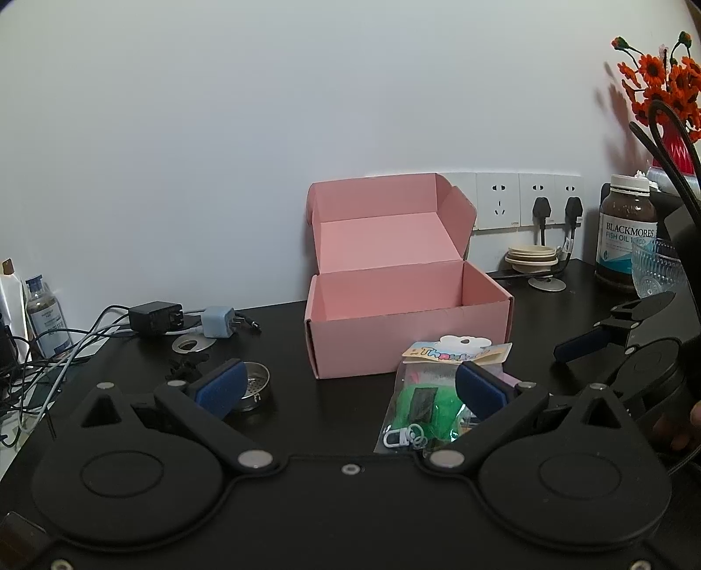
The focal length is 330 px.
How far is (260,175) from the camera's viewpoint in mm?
419

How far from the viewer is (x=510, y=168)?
0.468 metres

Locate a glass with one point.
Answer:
[657, 272]

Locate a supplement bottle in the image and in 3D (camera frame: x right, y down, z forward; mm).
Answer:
(626, 233), at (379, -72, 326)

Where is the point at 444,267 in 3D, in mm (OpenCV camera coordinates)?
(108, -21, 367)

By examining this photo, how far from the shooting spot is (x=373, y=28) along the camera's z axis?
0.373m

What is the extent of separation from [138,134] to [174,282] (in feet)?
0.768

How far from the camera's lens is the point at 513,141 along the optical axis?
0.455 m

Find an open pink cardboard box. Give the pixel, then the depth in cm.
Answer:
(408,325), 26.2 cm

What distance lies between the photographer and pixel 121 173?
379 mm

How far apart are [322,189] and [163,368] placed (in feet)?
1.001

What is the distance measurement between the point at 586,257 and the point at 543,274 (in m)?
0.213

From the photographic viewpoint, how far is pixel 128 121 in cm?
35.7

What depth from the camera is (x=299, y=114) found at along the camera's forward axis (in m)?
0.402

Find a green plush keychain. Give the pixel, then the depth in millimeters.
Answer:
(426, 406), 192 millimeters

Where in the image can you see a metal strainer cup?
(253,386)

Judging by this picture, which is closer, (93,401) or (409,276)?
(93,401)

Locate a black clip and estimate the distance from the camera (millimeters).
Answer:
(189, 365), 260 millimeters

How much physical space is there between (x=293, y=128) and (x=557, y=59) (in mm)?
514

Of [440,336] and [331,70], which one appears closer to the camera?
[440,336]

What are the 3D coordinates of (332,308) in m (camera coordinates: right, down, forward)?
(-0.022, 0.027, 0.379)

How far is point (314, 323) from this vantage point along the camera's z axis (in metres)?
0.257

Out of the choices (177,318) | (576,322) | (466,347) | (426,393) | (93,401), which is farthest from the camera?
(177,318)
